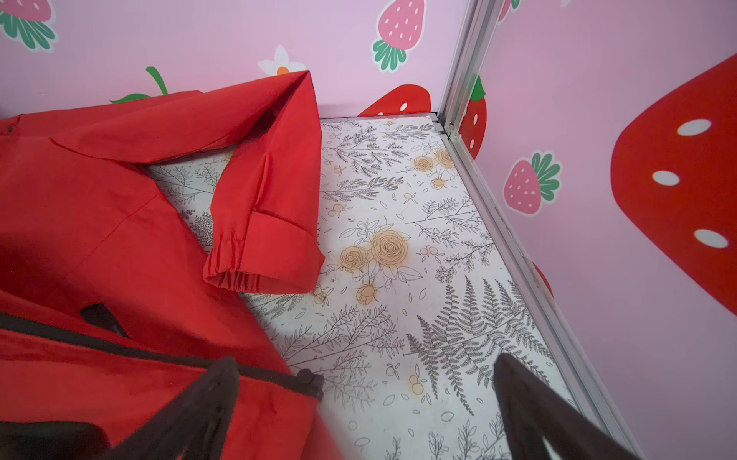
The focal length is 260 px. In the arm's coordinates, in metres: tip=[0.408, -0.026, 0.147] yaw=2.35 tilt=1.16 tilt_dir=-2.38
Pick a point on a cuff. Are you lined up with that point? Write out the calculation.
Cuff: at (271, 247)
Going straight down, the gripper lands at: (356, 416)
Error right in the image ≈ -0.076 m
Error up in the image ≈ 0.101 m
Image right, in the arm's axes = (cos(yaw), sin(yaw)) = (cos(2.35), sin(2.35)) = (-0.703, 0.711)
Image up, in the arm's axes = (-sin(yaw), cos(yaw)) = (-0.711, -0.703)
Move = error right * image right + error up * image up = -0.076 * (-0.703, 0.711) + 0.101 * (-0.711, -0.703) = (-0.018, -0.125) m
New position = tip + move = (0.408, -0.026) + (-0.018, -0.125) = (0.390, -0.151) m
Distance to move = sqrt((-0.018)^2 + (-0.125)^2) = 0.126 m
Lined up (within 0.02 m)? 0.126 >= 0.02, so no
